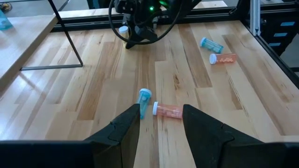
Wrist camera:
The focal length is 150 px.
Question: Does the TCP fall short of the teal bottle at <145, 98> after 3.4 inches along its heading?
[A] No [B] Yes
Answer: B

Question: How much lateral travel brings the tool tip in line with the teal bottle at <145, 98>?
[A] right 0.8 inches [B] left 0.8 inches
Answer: B

